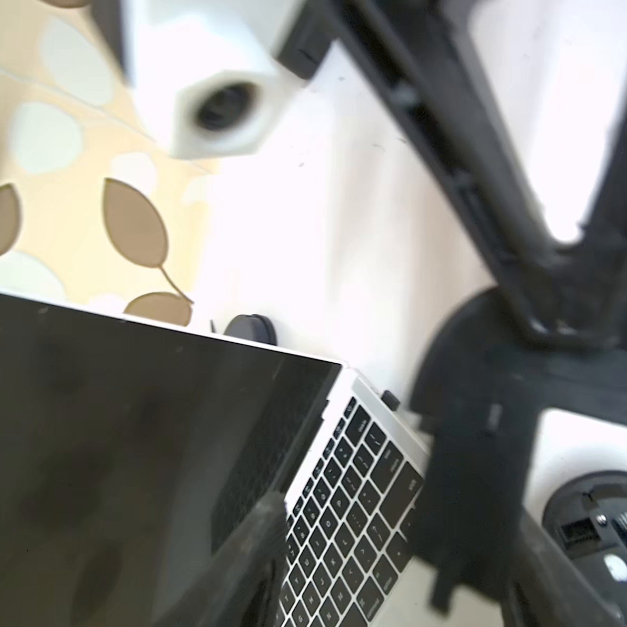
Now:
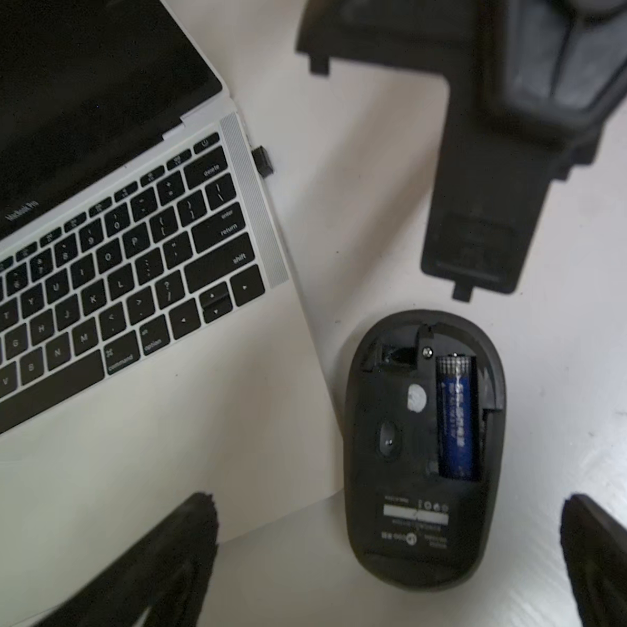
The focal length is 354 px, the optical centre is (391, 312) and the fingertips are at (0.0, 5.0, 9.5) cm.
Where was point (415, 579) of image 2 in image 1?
out of view
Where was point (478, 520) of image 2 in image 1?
out of view
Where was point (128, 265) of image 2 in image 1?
[343, 524]
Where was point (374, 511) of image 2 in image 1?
out of view
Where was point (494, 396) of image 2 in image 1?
out of view
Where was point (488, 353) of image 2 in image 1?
out of view
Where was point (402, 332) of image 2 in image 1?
[570, 507]
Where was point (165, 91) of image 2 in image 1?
[308, 382]
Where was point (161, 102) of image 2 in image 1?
[309, 392]
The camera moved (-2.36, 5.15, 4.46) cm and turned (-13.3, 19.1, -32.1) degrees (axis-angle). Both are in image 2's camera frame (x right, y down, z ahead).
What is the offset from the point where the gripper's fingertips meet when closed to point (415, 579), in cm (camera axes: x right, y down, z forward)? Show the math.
Match in image 1: out of view, so can't triangulate
Estimated depth ≈ 12.8 cm
Right of the camera ≈ 0.9 cm
Down from the camera ≈ 9.1 cm
From the fingertips = (right, down, depth) − fingertips = (0.9, 9.1, 12.8) − (0.0, 5.0, 9.5) = (0.9, 4.1, 3.3) cm
Between the fingers? no
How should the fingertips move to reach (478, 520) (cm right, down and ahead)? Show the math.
Match in image 1: out of view, so can't triangulate
Estimated depth ≈ 12.5 cm
Right of the camera ≈ 3.1 cm
Down from the camera ≈ 6.9 cm
From the fingertips = (right, down, depth) − fingertips = (3.1, 6.9, 12.5) − (0.0, 5.0, 9.5) = (3.1, 1.9, 3.0) cm
Between the fingers? no
